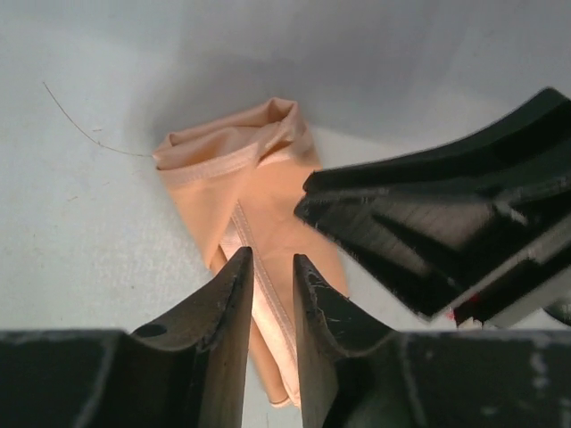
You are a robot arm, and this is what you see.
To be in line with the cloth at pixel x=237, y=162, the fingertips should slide 1.6 centimeters to the left.
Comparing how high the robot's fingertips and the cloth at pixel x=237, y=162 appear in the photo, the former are lower.
